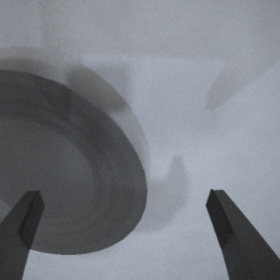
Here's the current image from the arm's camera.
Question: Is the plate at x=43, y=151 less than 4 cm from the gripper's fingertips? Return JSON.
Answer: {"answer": false}

